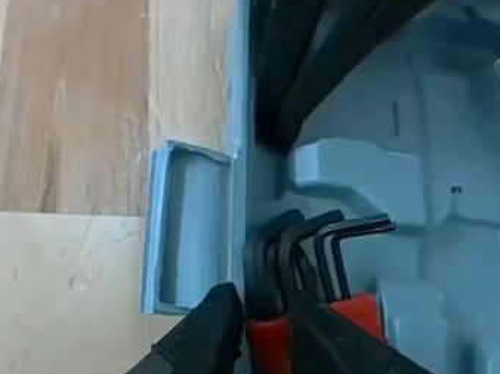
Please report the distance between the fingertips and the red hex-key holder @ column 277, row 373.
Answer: 1.4 centimeters in a straight line.
